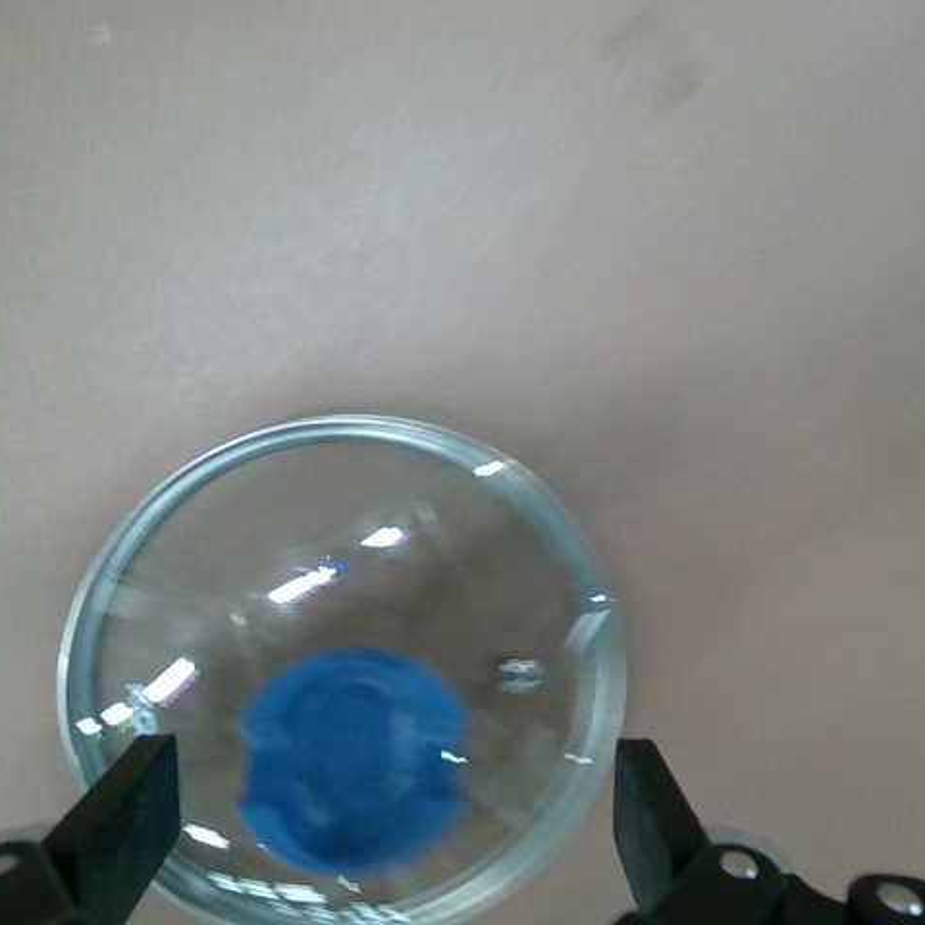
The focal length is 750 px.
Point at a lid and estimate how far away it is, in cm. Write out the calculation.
Position in the image: (361, 617)
Edge pixels: (60, 669), (623, 669)
Size in the image = 623 - 60 = 563 px
Real size ≈ 17.7 cm
Distance = focal length * real size / size in the image = 750 * 17.7 / 563 = 23.6 cm
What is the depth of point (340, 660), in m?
0.19
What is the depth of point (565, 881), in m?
0.26
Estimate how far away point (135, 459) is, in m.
0.22
